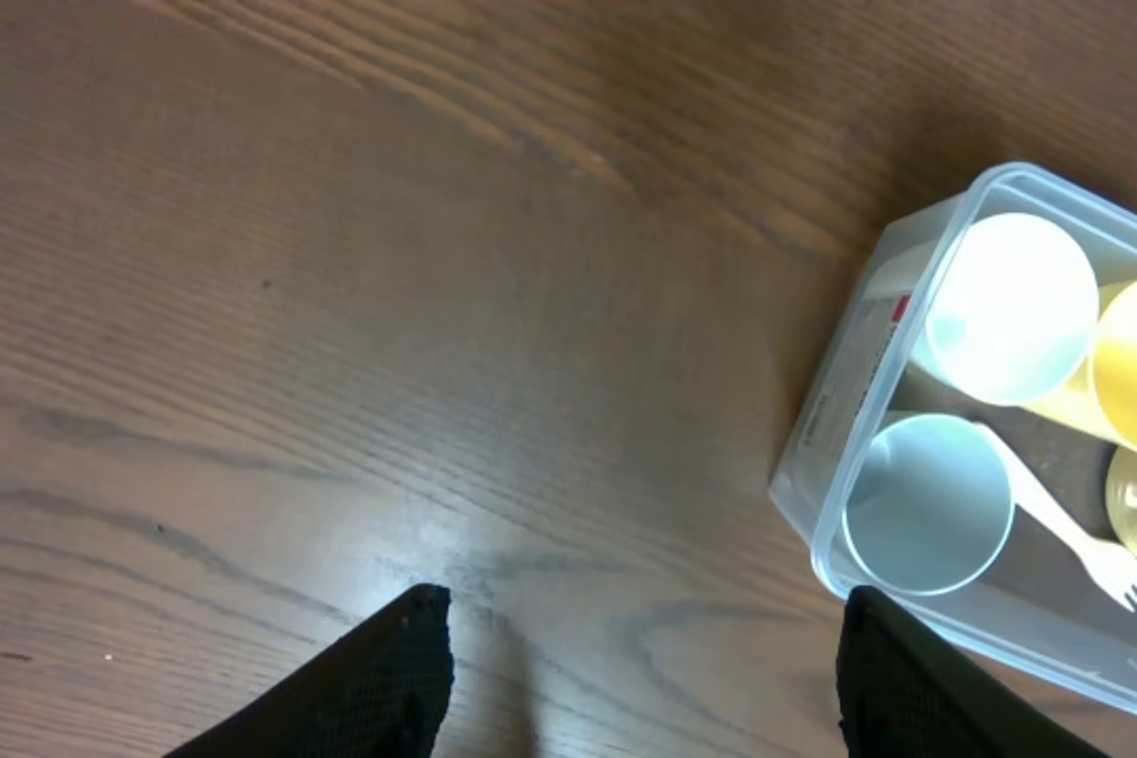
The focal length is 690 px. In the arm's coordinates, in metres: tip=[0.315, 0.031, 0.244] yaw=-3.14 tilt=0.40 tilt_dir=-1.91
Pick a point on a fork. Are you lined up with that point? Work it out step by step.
Fork: at (1108, 561)
Spot straight below the gripper: (561, 406)
Offset right in the image ≈ 0.308 m
Offset up in the image ≈ -0.088 m
Image right, in the arm's axes = (cos(yaw), sin(yaw)) = (cos(-3.14), sin(-3.14)) = (-1.000, -0.002)
Image up, in the arm's axes = (-sin(yaw), cos(yaw)) = (0.002, -1.000)
Move = offset right × image right + offset up × image up = 0.308 × (-1.000, -0.002) + (-0.088) × (0.002, -1.000) = (-0.308, 0.087) m
Target = tip + move = (0.315, 0.031) + (-0.308, 0.087) = (0.007, 0.118) m
Length of the move = √((-0.308)² + 0.087²) = 0.320 m
Lined up (within 0.02 m)? 0.320 ≥ 0.02, so no
